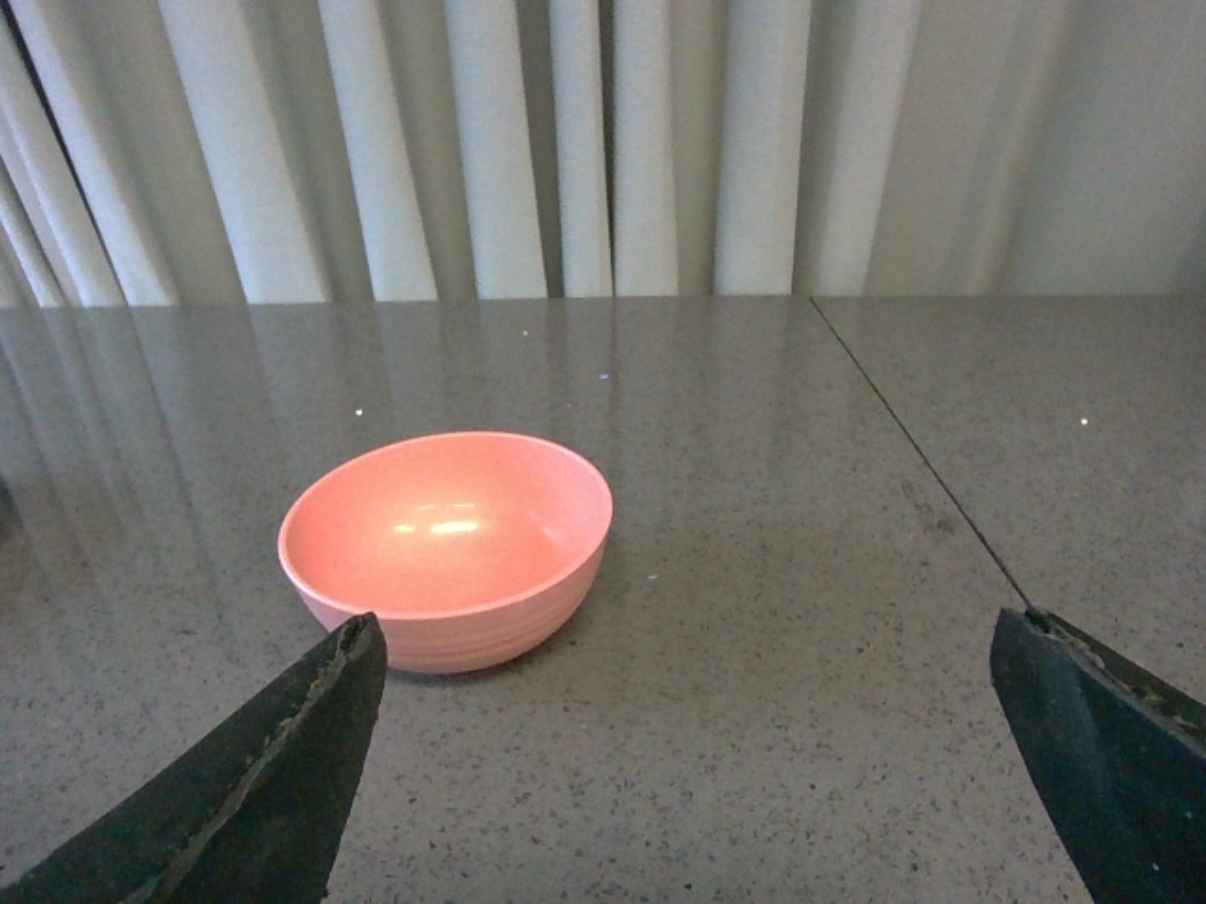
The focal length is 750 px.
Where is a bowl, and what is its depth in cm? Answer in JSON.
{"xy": [466, 537], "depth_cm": 37.6}
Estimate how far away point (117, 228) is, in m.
0.68
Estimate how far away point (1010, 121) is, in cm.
65.8
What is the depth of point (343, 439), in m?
0.48
